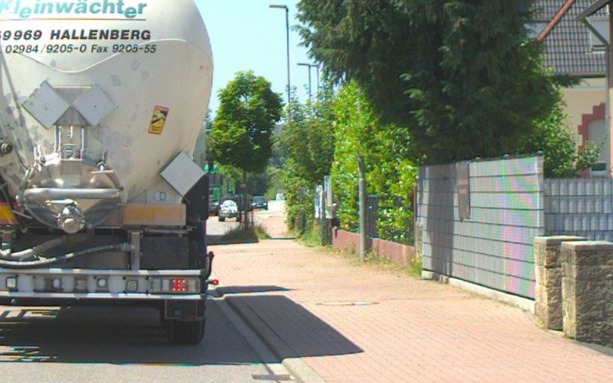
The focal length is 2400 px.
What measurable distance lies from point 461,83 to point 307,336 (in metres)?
10.8

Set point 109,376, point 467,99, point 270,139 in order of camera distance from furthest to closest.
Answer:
point 270,139 → point 467,99 → point 109,376

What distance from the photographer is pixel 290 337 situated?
78.6 ft

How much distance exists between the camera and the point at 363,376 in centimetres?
1932

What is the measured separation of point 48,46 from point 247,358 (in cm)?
333

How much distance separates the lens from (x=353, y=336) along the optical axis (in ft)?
78.7

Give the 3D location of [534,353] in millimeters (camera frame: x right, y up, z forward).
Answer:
(2010, -1421, 21368)

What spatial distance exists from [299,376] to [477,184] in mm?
14804

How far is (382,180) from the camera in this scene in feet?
152

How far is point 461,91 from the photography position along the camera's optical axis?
3445cm

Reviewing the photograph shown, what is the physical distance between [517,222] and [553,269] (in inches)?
103

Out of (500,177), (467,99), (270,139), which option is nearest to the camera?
(500,177)

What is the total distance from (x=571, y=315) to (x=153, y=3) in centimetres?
773

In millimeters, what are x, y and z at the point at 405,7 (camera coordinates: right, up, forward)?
(1412, 2618, 34603)

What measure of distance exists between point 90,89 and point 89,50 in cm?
34

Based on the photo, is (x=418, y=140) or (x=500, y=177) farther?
(x=418, y=140)

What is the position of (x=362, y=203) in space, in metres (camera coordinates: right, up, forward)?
(1.33, -0.29, 57.73)

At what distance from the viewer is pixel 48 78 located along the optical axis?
802 inches

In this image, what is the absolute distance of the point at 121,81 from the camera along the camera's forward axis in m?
20.4

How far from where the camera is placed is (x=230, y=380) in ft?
63.3

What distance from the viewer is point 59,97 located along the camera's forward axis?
20.3 m

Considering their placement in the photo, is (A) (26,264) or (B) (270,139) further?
(B) (270,139)

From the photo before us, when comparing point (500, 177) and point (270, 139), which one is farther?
point (270, 139)
